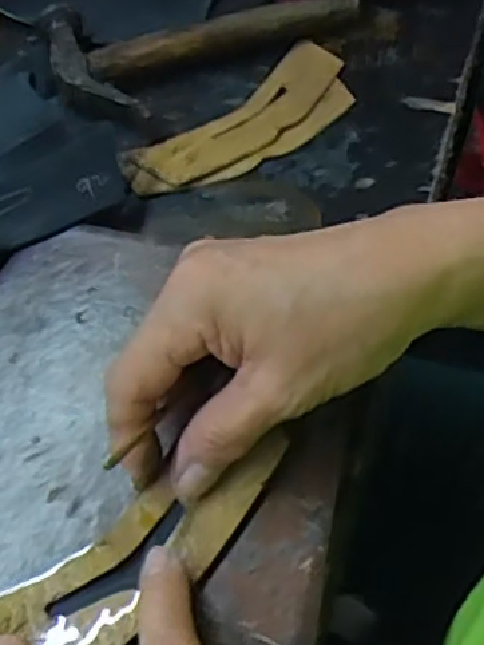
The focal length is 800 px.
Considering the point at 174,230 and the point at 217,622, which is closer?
the point at 217,622

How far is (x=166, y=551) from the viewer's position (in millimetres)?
283

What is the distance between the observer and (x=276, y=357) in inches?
10.33

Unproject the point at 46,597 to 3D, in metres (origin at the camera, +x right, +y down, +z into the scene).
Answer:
(-0.067, 0.094, 0.286)

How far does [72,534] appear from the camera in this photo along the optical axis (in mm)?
301

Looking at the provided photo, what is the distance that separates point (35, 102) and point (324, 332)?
9.76 inches

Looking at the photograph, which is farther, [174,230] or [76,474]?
[174,230]

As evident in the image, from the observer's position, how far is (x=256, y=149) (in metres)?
0.425

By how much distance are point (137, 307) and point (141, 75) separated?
16.6 cm

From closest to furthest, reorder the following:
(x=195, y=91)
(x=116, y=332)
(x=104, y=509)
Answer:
(x=104, y=509)
(x=116, y=332)
(x=195, y=91)

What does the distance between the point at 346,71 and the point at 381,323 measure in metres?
0.253

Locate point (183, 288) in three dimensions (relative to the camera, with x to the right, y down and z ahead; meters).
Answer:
(-0.019, -0.012, 0.267)

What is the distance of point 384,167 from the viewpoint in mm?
412

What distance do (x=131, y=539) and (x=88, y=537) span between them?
0.063 feet

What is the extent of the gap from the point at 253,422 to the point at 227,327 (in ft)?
0.114

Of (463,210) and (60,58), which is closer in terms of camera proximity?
(463,210)

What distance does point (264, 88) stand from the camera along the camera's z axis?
1.485ft

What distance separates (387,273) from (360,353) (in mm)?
27

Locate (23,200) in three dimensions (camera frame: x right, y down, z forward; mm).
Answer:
(-104, -59, 381)

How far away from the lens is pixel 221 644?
27.6cm

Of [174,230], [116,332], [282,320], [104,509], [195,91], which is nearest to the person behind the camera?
[282,320]

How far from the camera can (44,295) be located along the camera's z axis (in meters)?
0.363

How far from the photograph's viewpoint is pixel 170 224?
0.408m
